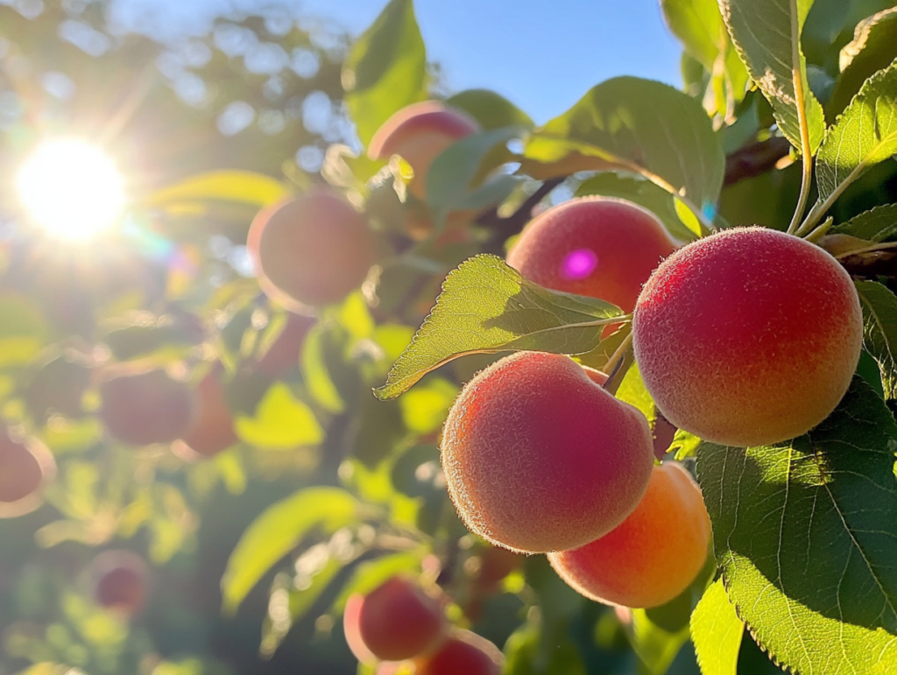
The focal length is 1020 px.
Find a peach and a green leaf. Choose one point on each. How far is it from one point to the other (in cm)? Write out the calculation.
Peach: at (747, 336), depth ≈ 27.0 cm
Green leaf: at (497, 321), depth ≈ 30.8 cm
Gap across the image ≈ 6.5 cm
Depth gap = 30.8 - 27.0 = 3.8 cm
Straight-line distance = sqrt(gap across the image^2 + depth gap^2) = sqrt(6.5^2 + 3.8^2) = 7.5 cm
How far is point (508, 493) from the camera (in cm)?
29.3
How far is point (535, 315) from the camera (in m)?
0.313
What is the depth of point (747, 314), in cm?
27.1
